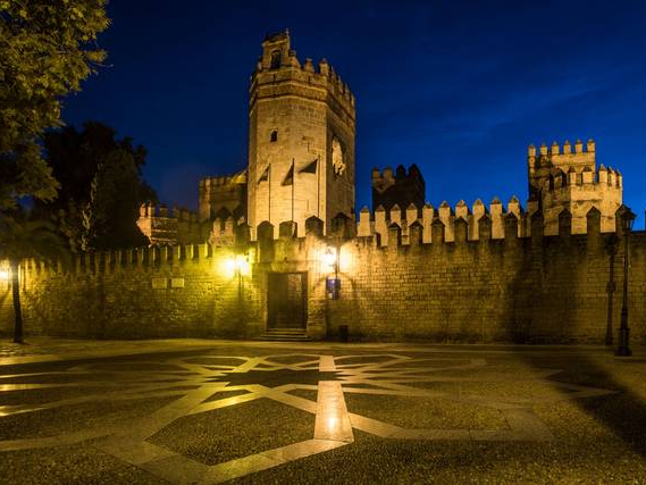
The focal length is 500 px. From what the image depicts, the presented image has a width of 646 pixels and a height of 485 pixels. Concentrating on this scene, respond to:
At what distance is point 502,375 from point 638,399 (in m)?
2.58

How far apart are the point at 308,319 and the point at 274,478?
15.2m

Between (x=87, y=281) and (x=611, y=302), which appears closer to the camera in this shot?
(x=611, y=302)

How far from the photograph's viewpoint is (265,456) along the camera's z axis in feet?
15.0

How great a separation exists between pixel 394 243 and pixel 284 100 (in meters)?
13.9

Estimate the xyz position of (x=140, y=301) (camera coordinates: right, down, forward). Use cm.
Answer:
(-837, 270, 2289)

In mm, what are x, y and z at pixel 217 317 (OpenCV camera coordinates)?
(-4405, 3128, 20794)

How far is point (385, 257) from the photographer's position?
715 inches

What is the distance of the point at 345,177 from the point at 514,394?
2601cm

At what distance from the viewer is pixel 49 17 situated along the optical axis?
29.6 feet

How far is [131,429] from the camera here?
5.60 m

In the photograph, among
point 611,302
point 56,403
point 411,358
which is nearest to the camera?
point 56,403

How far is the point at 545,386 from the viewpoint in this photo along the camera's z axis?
7.80m

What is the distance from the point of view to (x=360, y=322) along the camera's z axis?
1829cm

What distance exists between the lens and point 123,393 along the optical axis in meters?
7.86

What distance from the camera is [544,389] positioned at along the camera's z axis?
7.61 meters

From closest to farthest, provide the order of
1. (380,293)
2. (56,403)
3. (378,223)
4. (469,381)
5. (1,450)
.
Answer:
(1,450) → (56,403) → (469,381) → (380,293) → (378,223)

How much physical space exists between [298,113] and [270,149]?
258cm

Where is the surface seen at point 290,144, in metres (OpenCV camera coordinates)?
(-1.86, -5.52, 28.07)

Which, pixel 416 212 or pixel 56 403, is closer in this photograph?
pixel 56 403

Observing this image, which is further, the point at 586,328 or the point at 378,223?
the point at 378,223

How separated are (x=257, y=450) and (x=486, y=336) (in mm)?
13209

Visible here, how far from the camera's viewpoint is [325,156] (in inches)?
1138
